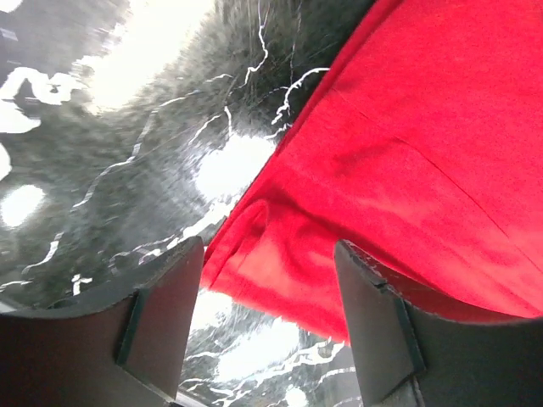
distance from camera to the spot at x=243, y=303 - 9 inches
the spot at x=489, y=208 distance to camera - 8 inches
the spot at x=514, y=231 depth estimate - 8 inches
camera-to-spot at x=74, y=116 distance - 7 inches
Euclidean distance the spot at x=408, y=271 to the spot at x=74, y=116 - 9 inches
